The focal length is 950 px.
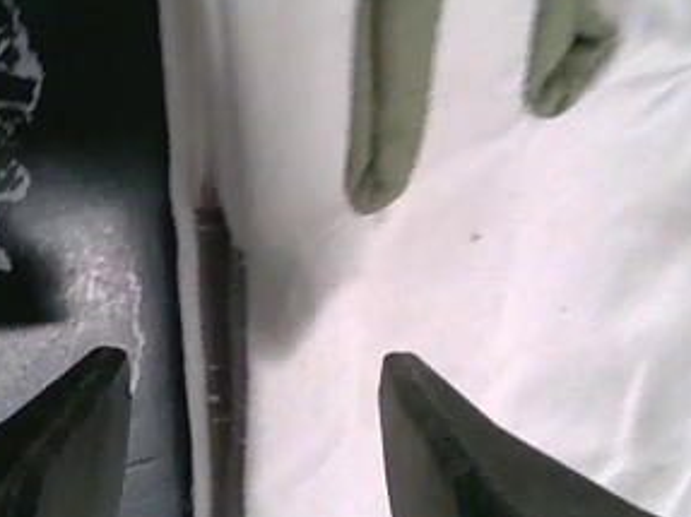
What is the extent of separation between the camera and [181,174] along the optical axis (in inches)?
5.88

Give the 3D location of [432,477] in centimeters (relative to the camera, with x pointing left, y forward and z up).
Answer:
(-1.0, 10.9, -2.5)

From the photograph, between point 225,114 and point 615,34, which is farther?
point 615,34

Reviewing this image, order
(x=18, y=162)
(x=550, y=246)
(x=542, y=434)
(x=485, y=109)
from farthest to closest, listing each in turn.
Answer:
(x=542, y=434) → (x=550, y=246) → (x=485, y=109) → (x=18, y=162)

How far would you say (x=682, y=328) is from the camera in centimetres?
21.0

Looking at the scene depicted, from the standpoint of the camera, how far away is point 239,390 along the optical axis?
0.160 m

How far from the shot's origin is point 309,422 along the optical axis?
0.170 m

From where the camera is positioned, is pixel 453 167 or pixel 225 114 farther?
pixel 453 167

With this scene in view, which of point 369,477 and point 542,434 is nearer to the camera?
point 369,477

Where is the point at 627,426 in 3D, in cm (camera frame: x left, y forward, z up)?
(-6.3, 22.1, -3.8)

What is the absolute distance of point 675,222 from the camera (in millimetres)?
193

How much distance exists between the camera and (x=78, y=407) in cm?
11.4

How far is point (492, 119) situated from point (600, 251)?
4.7 centimetres

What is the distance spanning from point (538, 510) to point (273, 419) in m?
0.085

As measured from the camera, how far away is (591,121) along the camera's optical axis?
16.9 cm

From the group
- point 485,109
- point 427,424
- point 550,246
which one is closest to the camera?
point 427,424

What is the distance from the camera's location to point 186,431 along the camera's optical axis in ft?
0.589

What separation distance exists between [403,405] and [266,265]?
0.106ft

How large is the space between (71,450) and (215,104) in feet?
0.171

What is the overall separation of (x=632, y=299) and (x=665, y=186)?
26mm

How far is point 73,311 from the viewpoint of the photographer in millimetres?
153

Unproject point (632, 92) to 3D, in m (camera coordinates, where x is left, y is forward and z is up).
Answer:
(-0.049, 0.169, 0.029)

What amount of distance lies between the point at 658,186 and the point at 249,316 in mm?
87
